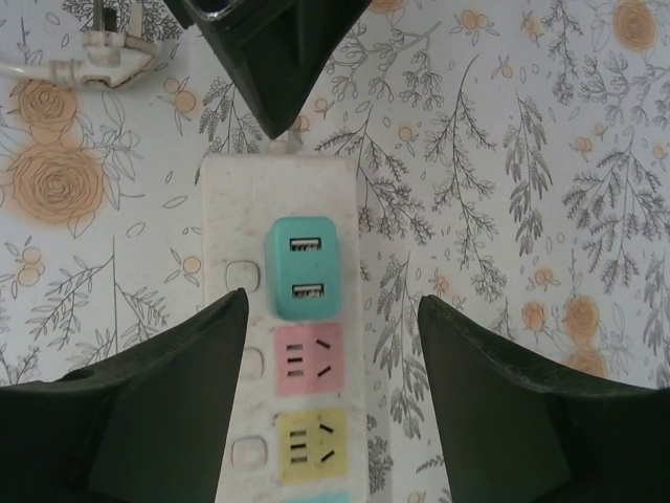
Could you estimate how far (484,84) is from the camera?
0.27m

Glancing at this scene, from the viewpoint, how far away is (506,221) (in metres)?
0.27

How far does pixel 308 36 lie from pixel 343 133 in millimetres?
108

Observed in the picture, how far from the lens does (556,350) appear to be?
27.3cm

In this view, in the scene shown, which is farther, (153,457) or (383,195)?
(383,195)

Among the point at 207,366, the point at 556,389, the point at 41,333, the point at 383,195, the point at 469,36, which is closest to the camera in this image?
the point at 556,389

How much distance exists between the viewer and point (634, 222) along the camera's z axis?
0.29 metres

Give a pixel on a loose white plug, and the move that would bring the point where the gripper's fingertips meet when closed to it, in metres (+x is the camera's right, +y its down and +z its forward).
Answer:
(106, 53), offset (-0.108, -0.112, 0.045)

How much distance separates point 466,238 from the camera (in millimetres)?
262

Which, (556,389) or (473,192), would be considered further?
(473,192)

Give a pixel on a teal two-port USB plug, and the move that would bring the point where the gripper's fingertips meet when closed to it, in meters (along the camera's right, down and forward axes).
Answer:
(306, 267), offset (-0.010, -0.012, 0.009)

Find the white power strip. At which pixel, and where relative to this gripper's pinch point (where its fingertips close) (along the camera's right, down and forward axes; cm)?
[236,189], offset (-4.7, -4.8, 5.0)

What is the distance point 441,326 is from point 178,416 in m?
0.07

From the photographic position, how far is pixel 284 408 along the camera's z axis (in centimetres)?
19.9

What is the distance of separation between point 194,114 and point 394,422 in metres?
0.21

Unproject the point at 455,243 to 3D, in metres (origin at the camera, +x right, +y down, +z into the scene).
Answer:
(0.075, -0.004, 0.260)

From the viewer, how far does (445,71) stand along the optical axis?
266 mm

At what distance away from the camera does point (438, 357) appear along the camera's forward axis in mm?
120

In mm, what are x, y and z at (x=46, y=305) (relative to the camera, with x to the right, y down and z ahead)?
(-145, 28, 204)
